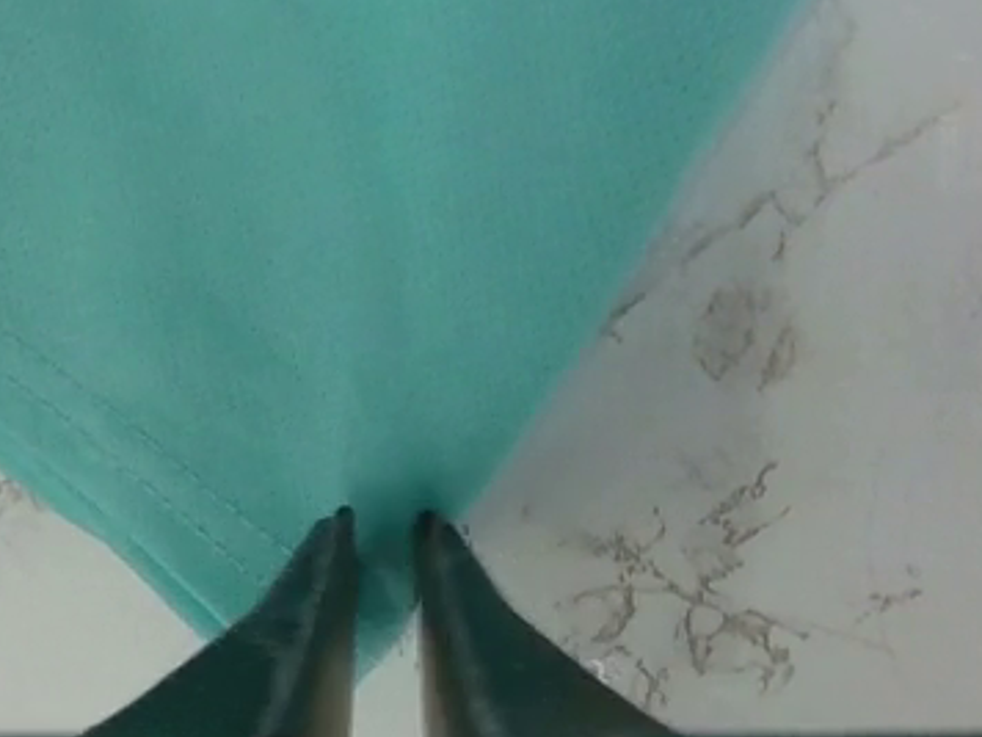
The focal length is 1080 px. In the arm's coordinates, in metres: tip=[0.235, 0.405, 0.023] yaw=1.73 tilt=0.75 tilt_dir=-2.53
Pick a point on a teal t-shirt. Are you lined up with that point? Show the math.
Teal t-shirt: pixel (222, 103)
Spot straight below the gripper: (402, 530)
Error right in the image ~ -0.026 m
Error up in the image ~ 0.060 m
Image right, in the arm's axes = (cos(yaw), sin(yaw)) = (cos(1.73), sin(1.73)) = (-0.159, 0.987)
Image up, in the arm's axes = (-sin(yaw), cos(yaw)) = (-0.987, -0.159)
Move = error right * image right + error up * image up = -0.026 * (-0.159, 0.987) + 0.060 * (-0.987, -0.159) = (-0.055, -0.035) m
Target = tip + move = (0.235, 0.405) + (-0.055, -0.035) = (0.180, 0.370) m
Length of the move = sqrt((-0.055)**2 + (-0.035)**2) = 0.065 m
Lined up (within 0.02 m)? 0.065 >= 0.02, so no
